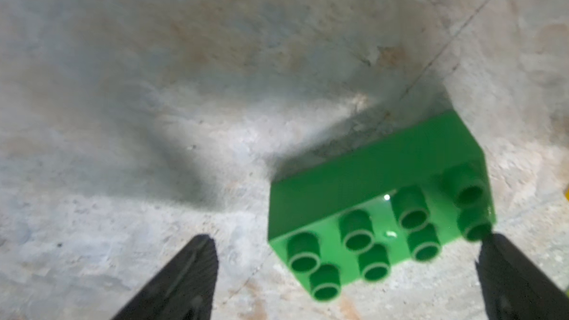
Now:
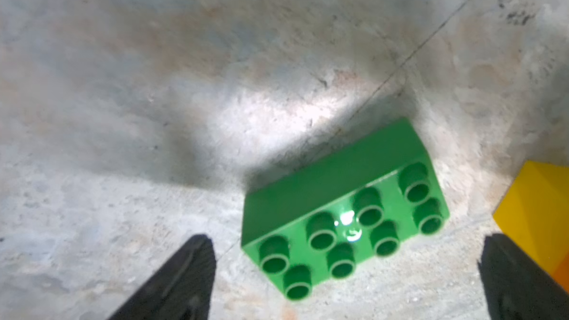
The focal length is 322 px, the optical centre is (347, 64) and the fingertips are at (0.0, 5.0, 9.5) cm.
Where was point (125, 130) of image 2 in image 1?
[161, 131]
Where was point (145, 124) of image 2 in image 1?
[180, 123]
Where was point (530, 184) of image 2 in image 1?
out of view
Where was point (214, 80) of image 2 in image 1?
[246, 70]
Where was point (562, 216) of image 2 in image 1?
out of view
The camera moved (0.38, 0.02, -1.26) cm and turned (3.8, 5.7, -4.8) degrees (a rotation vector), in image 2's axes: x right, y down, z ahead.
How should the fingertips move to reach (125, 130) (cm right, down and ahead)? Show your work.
Same point in image 1: (161, 131)
Lens distortion: small
Corrected for the turn = (161, 131) rotated by (-3.8, -5.7, 4.8) degrees = (106, 140)
Shift in x = 106 - 125 = -19 px
Pixels from centre = 106 - 347 = -241 px
Depth = (focal length * move right - pixels from centre * move ahead) / shift = (322 * 0.38 - (-241) * (-1.26)) / (-19) = (122.36 - 303.66) / (-19) = -181.3 / (-19) = 9.5 cm
Right of the camera ~ -6.5 cm
Down from the camera ~ 1.8 cm
Offset = (right, down, depth) - fingertips = (-6.5, 1.8, 9.5) - (0.0, 5.0, 9.5) = (-6.5, -3.2, 0.0) cm
Would closing now pinch that exact spot? no
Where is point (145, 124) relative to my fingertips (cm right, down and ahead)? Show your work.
Same point in image 1: (180, 123)
Lens distortion: small
Corrected for the turn = (180, 123) rotated by (-3.8, -5.7, 4.8) degrees = (129, 133)
Shift in x = 129 - 145 = -16 px
Pixels from centre = 129 - 347 = -218 px
Depth = (focal length * move right - pixels from centre * move ahead) / shift = (322 * 0.38 - (-218) * (-1.26)) / (-16) = (122.36 - 274.68) / (-16) = -152.32 / (-16) = 9.5 cm
Right of the camera = (x - centre x) * depth / focal length = (145 - 347) * 9.5 / 322 = -6.0 cm
Down from the camera = (y - centre y) * depth / focal length = (124 - 64) * 9.5 / 322 = 1.8 cm
Offset = (right, down, depth) - fingertips = (-6.0, 1.8, 9.5) - (0.0, 5.0, 9.5) = (-6.0, -3.2, 0.0) cm
Would closing now pinch that exact spot? no
